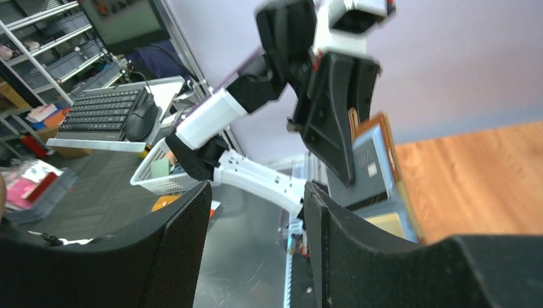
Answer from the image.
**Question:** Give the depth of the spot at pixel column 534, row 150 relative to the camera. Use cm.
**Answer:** 62.7

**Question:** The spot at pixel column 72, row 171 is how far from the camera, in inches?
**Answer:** 128.8

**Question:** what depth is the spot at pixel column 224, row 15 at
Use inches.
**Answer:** 25.2

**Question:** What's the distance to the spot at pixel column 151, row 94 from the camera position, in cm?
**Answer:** 64.1

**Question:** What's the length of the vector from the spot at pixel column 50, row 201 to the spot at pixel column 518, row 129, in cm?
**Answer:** 379.0

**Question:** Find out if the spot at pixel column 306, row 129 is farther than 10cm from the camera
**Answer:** yes

